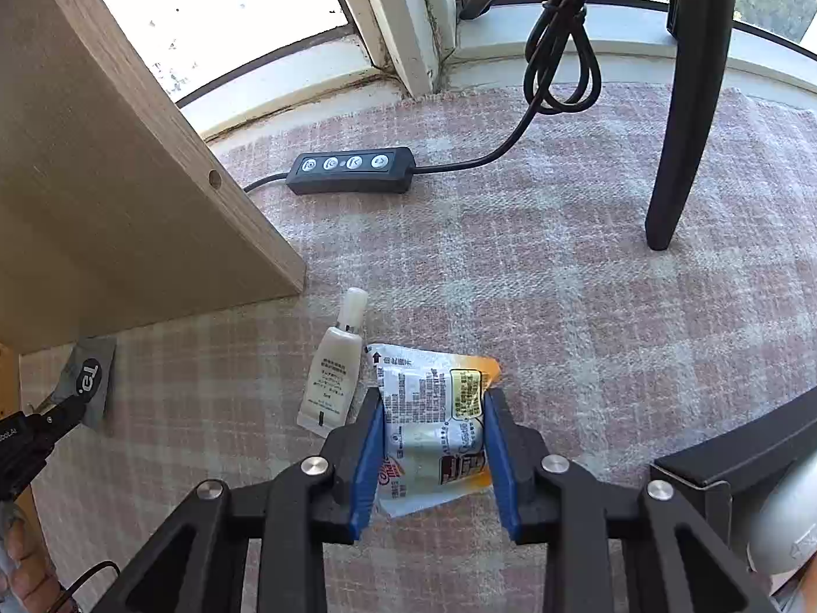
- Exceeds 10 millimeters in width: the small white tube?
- Yes.
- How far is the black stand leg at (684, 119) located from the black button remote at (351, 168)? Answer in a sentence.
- From the black stand leg to the black button remote it is 148 millimeters.
